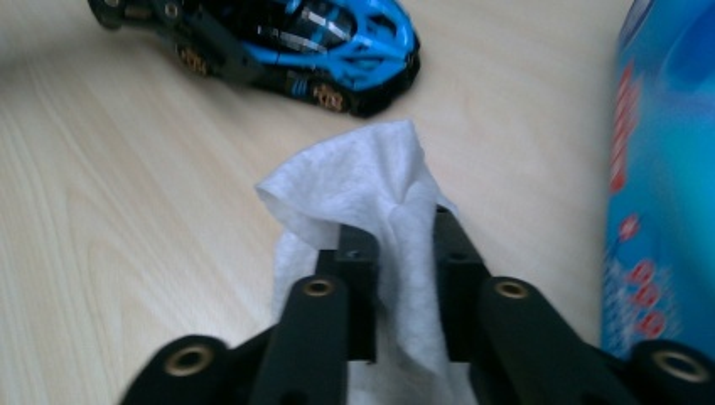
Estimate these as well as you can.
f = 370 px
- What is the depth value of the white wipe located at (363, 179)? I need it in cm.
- Looks like 9.4 cm.
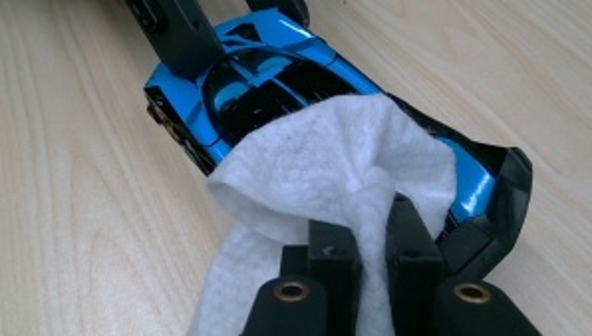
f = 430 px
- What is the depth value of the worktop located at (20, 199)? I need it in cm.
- Looks like 16.2 cm.
